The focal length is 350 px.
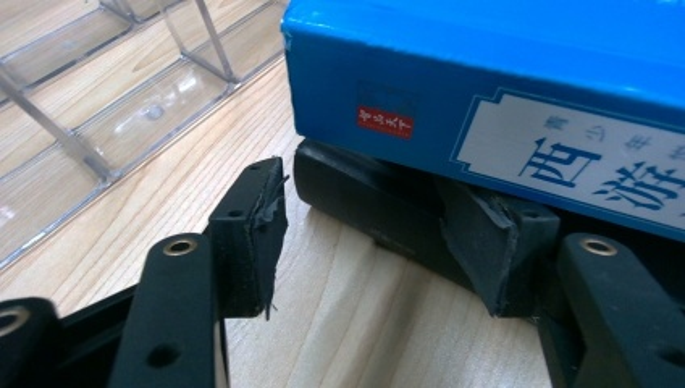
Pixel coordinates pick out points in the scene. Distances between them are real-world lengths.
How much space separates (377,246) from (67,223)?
0.14 m

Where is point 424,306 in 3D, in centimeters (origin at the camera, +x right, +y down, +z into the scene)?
(3.1, 4.2, 13.2)

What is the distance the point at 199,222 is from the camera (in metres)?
0.15

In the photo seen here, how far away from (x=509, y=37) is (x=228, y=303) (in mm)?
79

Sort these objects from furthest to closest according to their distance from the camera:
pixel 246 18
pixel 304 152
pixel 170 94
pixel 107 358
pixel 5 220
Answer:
pixel 246 18
pixel 170 94
pixel 5 220
pixel 304 152
pixel 107 358

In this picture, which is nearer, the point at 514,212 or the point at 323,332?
the point at 514,212

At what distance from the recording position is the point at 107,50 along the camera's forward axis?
22.2 cm

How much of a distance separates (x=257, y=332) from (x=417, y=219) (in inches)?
2.86

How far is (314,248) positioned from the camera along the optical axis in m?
0.15

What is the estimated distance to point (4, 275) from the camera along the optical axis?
0.480 ft

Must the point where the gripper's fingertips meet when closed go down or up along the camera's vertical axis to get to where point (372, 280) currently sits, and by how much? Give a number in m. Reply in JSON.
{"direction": "down", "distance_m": 0.032}

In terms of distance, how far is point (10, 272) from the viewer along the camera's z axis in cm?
14.7

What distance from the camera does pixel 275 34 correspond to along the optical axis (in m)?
0.22

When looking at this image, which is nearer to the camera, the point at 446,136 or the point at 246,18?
the point at 446,136

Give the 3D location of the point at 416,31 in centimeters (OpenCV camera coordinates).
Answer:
(1.3, -3.0, 6.4)

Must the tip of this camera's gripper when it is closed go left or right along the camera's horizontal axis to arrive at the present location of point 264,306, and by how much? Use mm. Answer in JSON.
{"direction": "left", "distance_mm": 29}

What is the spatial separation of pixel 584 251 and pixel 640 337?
2.0 cm

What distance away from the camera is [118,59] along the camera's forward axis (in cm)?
21.7

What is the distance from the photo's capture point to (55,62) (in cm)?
21.8

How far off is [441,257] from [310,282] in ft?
0.17

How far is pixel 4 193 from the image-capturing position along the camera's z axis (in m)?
0.17

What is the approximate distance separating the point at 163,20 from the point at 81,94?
0.07m

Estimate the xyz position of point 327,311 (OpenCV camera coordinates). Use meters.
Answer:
(-0.006, 0.044, 0.133)

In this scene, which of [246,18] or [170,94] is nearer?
[170,94]

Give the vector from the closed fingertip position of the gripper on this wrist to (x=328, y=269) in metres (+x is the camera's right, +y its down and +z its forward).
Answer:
(-0.015, 0.028, 0.030)

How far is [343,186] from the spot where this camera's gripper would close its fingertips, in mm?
17

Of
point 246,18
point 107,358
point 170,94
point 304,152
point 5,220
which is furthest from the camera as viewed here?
point 246,18
